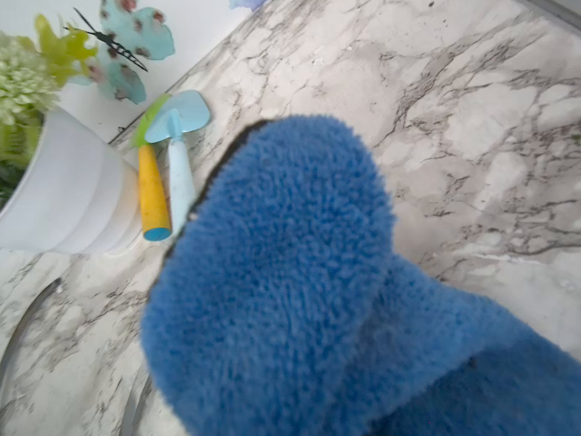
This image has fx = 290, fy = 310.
Q: distance between the surface at (87, 238) and the surface at (478, 127)? A rough figure will do.
33 cm

When you look at this picture and think about how far things are from the camera, which would you say is nearer, the surface at (478, 127) or the surface at (87, 238)?
the surface at (478, 127)

Estimate depth: the surface at (104, 341). A rough figure will do.
27 cm

Estimate the distance between the camera and the surface at (34, 232). A rough figure will do.
22 cm

Tell which is farther away: the surface at (134, 189) or the surface at (17, 261).
the surface at (17, 261)

What depth does the camera see the surface at (522, 270) at? A rough figure will do.
16 cm

